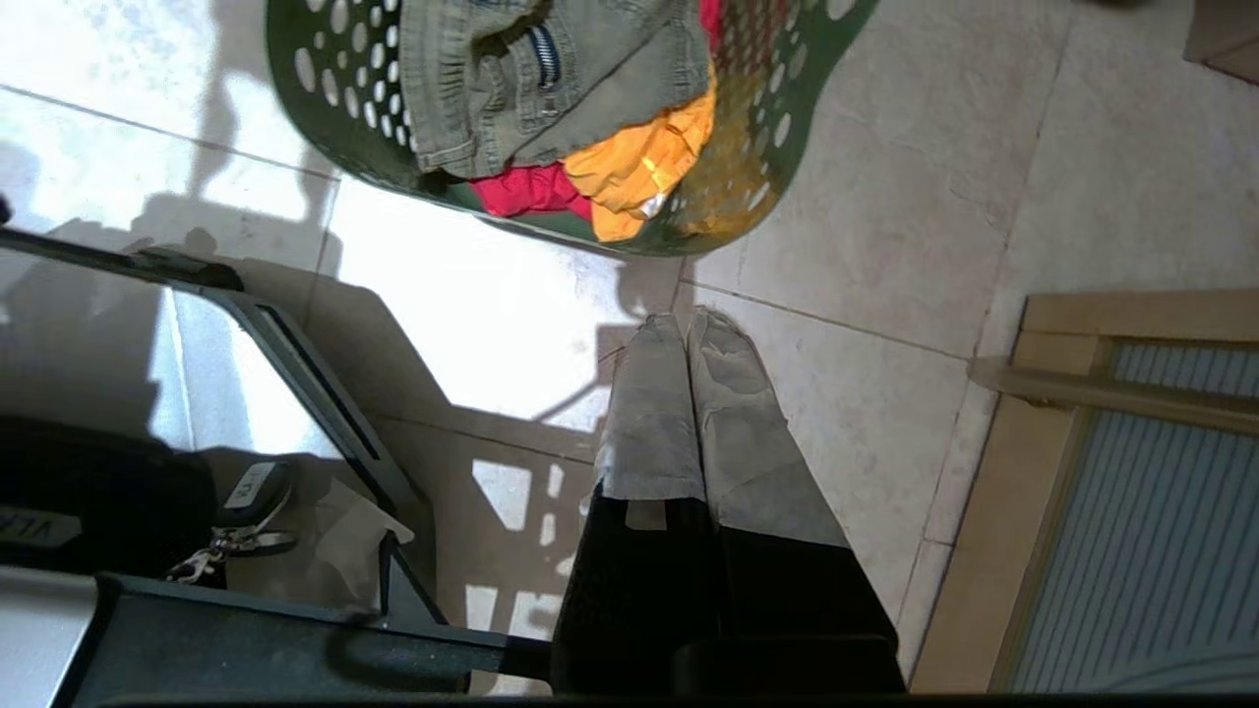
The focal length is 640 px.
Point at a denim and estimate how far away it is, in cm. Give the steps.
Position in the image: (496, 121)
Edge pixels: (402, 89), (705, 89)
Apparent size = 705 − 402 = 303 px
Actual size ≈ 22.6 cm
Distance = focal length × actual size ÷ apparent size = 640 × 22.6 ÷ 303 = 47.7 cm
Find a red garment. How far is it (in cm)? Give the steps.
Position in the image: (526, 190)
Edge pixels: (472, 187), (577, 191)
Apparent size = √((577 − 472)² + (191 − 187)²) = 105 px
Actual size ≈ 9.2 cm
Distance = focal length × actual size ÷ apparent size = 640 × 9.2 ÷ 105 = 56.1 cm
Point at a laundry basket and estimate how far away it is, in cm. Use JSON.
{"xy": [784, 40], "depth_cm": 39.0}
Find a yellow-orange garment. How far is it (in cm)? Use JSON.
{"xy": [627, 170], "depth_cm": 53.5}
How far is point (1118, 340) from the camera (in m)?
0.562
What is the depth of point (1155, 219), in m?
0.694
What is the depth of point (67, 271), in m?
0.349
